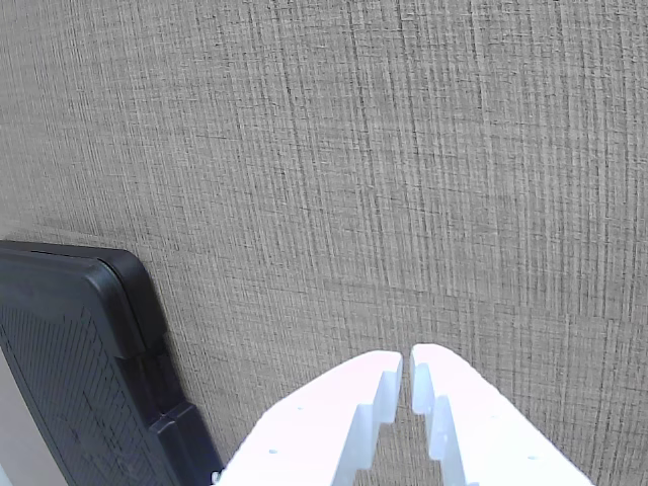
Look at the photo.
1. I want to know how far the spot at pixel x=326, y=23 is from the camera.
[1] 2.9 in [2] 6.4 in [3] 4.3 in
[3]
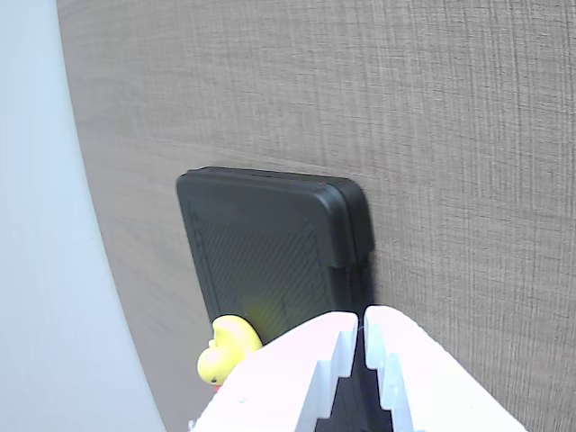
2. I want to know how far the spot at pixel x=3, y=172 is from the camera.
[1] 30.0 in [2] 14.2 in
[2]
